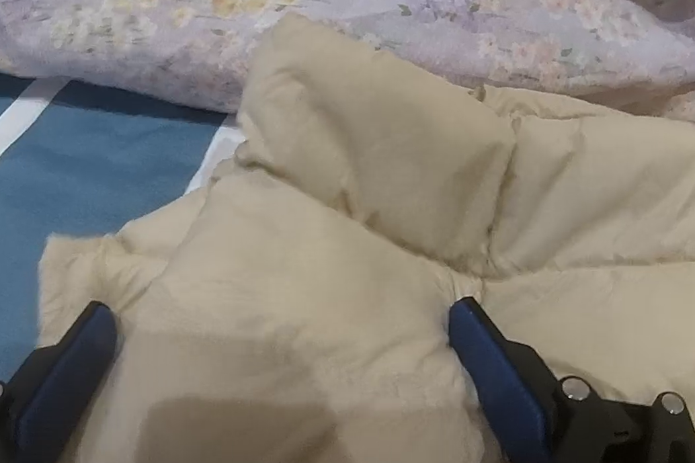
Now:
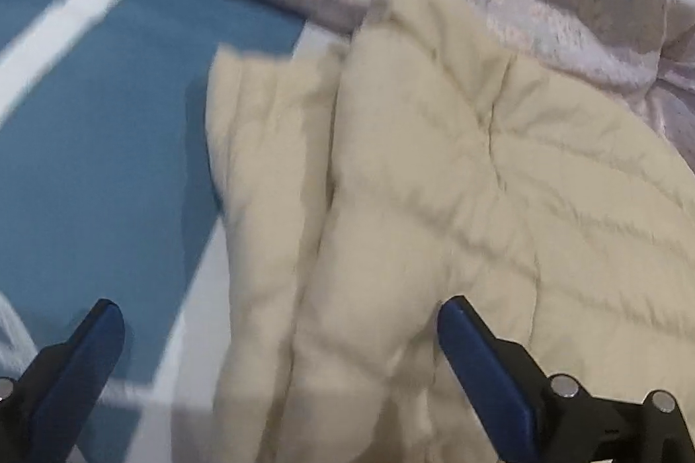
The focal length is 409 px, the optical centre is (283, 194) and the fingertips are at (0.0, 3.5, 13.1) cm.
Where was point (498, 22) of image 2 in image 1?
[497, 42]
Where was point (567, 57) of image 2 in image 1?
[619, 62]
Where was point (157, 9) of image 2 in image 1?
[38, 158]
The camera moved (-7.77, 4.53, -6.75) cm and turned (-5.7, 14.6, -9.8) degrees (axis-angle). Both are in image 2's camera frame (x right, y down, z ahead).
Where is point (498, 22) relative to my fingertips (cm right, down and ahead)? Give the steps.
Same point in image 1: (497, 42)
Lens distortion: too large to triangulate
Estimated depth ≈ 21.2 cm
Right of the camera ≈ 13.4 cm
Down from the camera ≈ -10.7 cm
Offset = (right, down, depth) - fingertips = (13.4, -10.7, 21.2) - (0.0, 3.5, 13.1) = (13.4, -14.2, 8.1) cm
Between the fingers? no
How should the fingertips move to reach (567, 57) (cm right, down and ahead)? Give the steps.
Same point in image 1: (619, 62)
Lens distortion: too large to triangulate
Estimated depth ≈ 21.5 cm
Right of the camera ≈ 19.2 cm
Down from the camera ≈ -9.2 cm
Offset = (right, down, depth) - fingertips = (19.2, -9.2, 21.5) - (0.0, 3.5, 13.1) = (19.2, -12.7, 8.4) cm
Between the fingers? no
